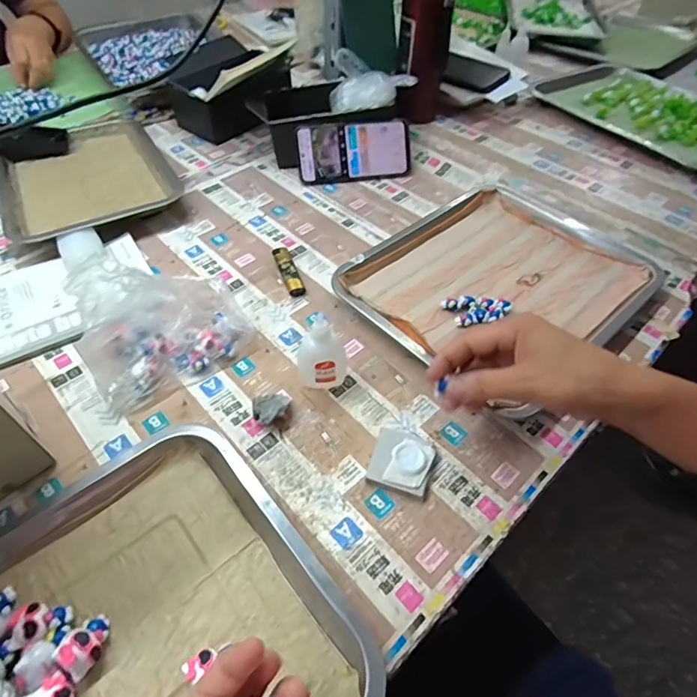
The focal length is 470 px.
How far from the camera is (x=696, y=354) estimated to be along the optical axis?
3.672 ft

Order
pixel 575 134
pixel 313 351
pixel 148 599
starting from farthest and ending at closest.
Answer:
pixel 575 134 > pixel 313 351 > pixel 148 599

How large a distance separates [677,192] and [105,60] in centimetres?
95.8

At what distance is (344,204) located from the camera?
0.642m

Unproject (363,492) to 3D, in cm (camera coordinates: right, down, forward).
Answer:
(1.2, 11.8, 38.5)

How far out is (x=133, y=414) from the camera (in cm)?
42.9

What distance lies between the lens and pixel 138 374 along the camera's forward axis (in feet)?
1.407

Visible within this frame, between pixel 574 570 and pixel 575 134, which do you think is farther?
pixel 574 570

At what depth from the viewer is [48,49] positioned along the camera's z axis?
816 millimetres

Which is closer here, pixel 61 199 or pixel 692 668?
pixel 61 199

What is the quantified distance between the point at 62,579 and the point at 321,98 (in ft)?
2.248

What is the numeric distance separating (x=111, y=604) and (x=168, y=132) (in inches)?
27.10

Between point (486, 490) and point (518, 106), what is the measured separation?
661 millimetres

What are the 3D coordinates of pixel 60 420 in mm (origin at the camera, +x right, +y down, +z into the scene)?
(-258, 65, 419)

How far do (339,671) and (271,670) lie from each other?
0.077m

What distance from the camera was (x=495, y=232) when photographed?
23.53 inches

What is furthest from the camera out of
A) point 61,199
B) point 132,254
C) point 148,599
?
point 61,199

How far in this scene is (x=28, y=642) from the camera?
0.967 ft

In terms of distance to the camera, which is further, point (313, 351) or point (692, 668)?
point (692, 668)

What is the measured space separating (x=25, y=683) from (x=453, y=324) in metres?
0.440

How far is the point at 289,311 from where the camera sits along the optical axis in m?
0.518

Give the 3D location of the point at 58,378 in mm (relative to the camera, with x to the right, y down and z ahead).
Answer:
(-280, 29, 451)

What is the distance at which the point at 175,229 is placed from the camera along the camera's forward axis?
23.59 inches
